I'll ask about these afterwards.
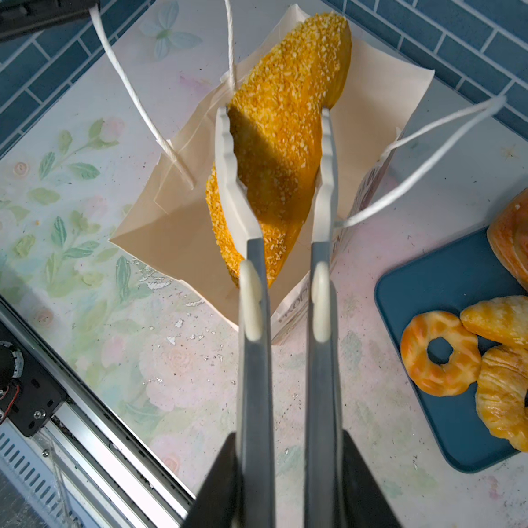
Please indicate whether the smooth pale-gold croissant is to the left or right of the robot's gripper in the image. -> right
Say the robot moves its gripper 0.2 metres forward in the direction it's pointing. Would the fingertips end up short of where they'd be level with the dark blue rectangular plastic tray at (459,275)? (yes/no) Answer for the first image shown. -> Yes.
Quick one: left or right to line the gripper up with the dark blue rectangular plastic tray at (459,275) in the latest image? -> right
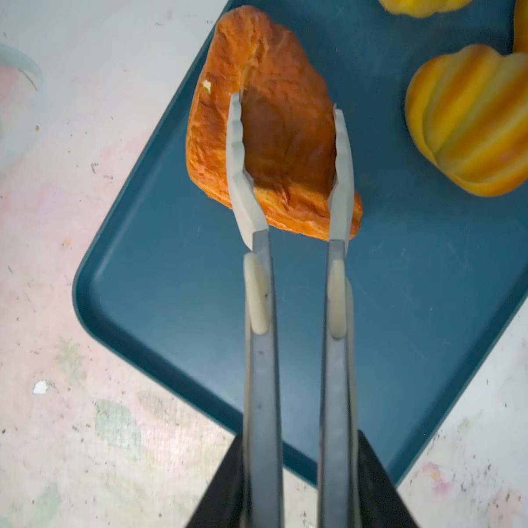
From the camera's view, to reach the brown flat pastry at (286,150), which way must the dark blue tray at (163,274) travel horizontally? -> right
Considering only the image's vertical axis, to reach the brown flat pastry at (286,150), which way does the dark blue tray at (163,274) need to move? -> up
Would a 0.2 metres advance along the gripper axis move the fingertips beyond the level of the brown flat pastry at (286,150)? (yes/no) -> Yes.
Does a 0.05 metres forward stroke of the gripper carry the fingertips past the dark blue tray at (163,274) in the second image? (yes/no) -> No.
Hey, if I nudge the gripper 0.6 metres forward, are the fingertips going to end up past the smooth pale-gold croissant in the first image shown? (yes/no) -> Yes.
